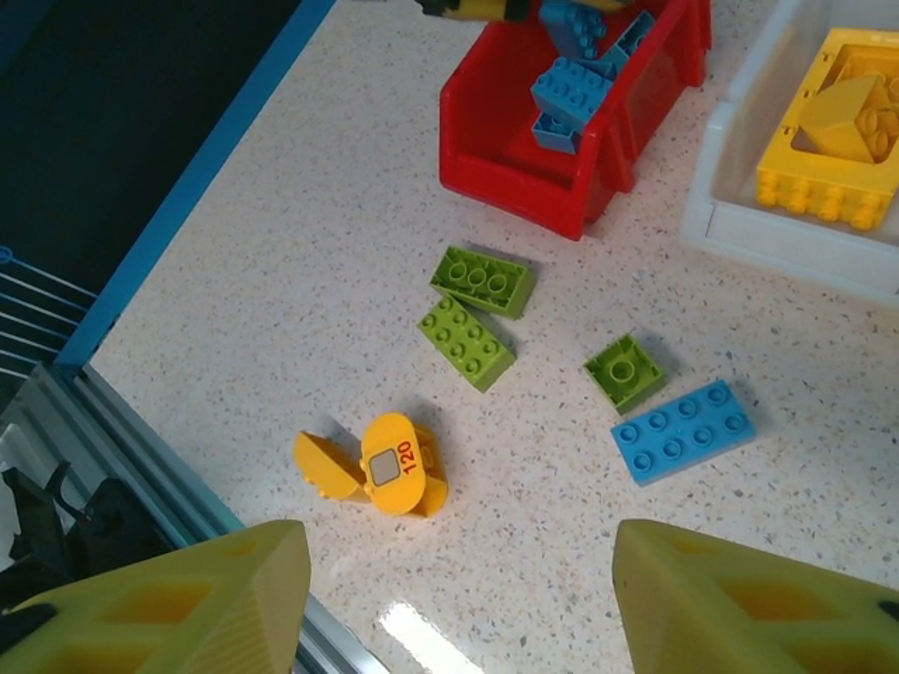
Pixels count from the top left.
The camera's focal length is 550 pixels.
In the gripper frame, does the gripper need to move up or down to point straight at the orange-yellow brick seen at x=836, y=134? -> up
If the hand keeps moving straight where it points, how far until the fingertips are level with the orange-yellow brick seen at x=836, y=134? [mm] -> around 227 mm
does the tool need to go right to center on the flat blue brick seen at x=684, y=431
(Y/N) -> Y
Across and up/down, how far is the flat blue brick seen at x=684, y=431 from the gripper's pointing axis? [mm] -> right by 117 mm / down by 93 mm
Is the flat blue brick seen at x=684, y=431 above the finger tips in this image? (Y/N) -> Y
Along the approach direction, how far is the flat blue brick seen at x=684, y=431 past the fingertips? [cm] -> around 16.4 cm
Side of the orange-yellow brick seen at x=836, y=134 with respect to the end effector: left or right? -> right
